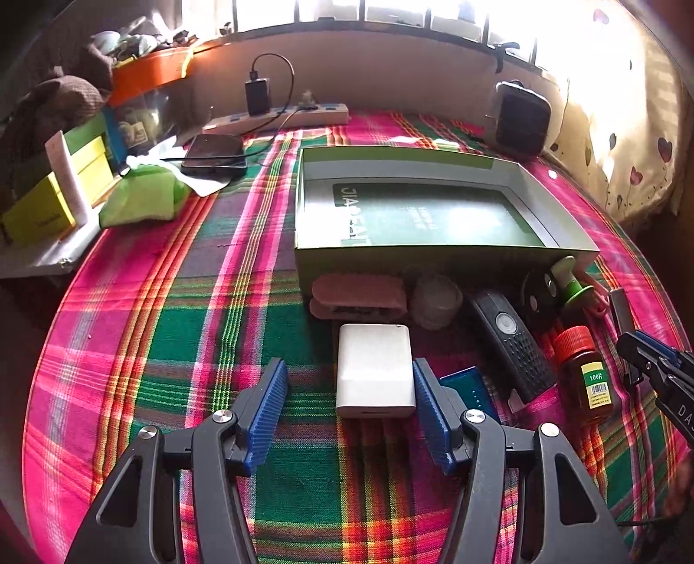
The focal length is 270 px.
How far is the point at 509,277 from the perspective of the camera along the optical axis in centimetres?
15.4

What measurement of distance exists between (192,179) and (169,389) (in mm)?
184

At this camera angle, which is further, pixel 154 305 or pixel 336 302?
pixel 154 305

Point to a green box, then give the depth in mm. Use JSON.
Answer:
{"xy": [434, 208], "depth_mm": 214}

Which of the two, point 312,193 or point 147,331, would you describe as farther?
point 312,193

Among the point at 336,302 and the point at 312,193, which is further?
the point at 312,193

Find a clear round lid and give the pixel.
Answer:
[436, 302]

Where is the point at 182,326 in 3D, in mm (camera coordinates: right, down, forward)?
(-99, 19, 139)

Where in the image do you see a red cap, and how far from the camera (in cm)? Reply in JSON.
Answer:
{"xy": [573, 344], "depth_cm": 10.8}

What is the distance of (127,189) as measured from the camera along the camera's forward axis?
0.17 metres

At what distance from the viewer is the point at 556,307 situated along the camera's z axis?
13.8 centimetres

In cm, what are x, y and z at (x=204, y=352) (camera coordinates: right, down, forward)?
(-7.8, 3.2, 13.0)

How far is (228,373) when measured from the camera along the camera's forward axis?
0.12 m

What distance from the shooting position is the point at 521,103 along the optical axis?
10.92 inches

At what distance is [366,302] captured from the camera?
0.419 feet

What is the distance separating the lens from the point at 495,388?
4.70 inches

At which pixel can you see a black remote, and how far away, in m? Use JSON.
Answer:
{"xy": [510, 343], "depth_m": 0.112}

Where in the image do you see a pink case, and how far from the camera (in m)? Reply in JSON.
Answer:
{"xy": [358, 297], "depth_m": 0.128}

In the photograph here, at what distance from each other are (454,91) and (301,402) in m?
0.65

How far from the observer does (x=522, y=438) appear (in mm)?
63

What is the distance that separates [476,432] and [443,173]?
9.83 inches

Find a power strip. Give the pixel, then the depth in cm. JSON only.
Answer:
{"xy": [278, 117], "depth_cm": 36.2}

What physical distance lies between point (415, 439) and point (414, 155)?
9.37 inches
